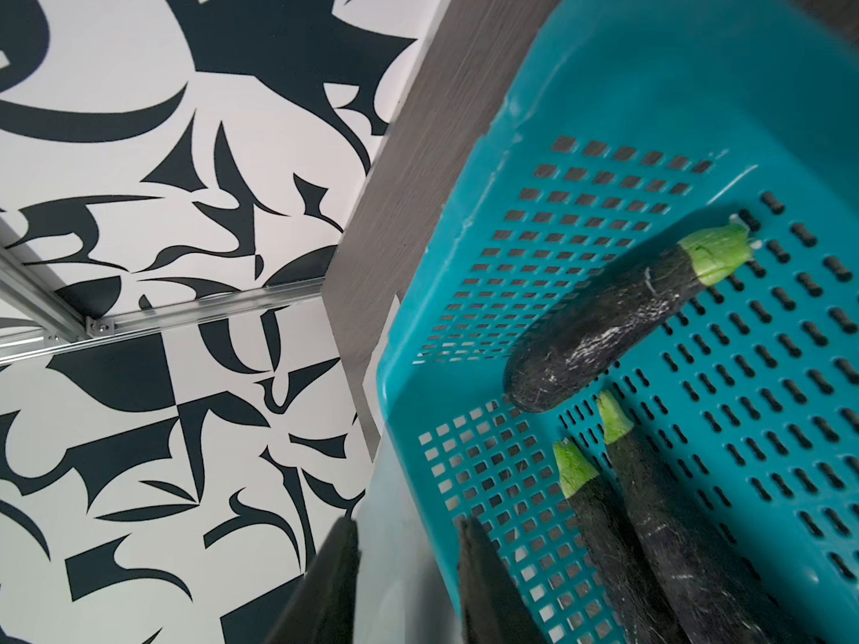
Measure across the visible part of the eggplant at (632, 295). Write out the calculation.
Physical size ≈ 13.7 cm
Edge pixels: (506, 394), (722, 226)
Size in pixels = √((722 - 506)² + (394 - 226)²) = 274 px
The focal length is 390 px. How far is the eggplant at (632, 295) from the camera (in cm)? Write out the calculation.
Distance from the camera = focal length × physical size / size in pixels = 390 × 13.7 / 274 = 19.5 cm
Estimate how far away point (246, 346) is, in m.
0.75
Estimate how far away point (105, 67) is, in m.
0.30
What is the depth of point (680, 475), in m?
0.20
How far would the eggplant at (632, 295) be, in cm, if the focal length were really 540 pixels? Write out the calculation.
Distance from the camera = focal length × physical size / size in pixels = 540 × 13.7 / 274 = 27.0 cm
